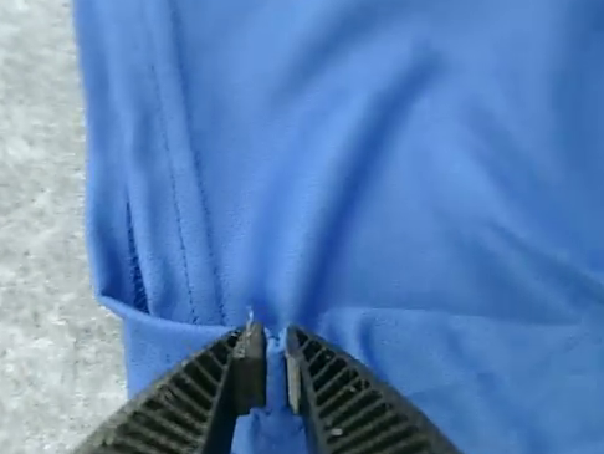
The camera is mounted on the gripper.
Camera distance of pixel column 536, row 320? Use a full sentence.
The camera sees pixel column 536, row 320 at a depth of 15.3 centimetres.

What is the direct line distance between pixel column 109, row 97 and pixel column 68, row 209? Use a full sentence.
The Euclidean distance from pixel column 109, row 97 to pixel column 68, row 209 measures 3.4 centimetres.

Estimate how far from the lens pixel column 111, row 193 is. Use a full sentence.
Seen from the camera, pixel column 111, row 193 lies at a depth of 14.9 centimetres.

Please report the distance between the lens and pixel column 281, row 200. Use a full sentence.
The range from the camera to pixel column 281, row 200 is 14.9 centimetres.

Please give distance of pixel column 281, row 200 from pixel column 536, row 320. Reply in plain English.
Straight-line distance, pixel column 281, row 200 to pixel column 536, row 320: 7.6 centimetres.

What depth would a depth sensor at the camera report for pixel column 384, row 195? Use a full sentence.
The estimated depth of pixel column 384, row 195 from the camera is 15.1 centimetres.

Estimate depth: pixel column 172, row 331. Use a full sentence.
Pixel column 172, row 331 sits 14.4 centimetres from the camera.

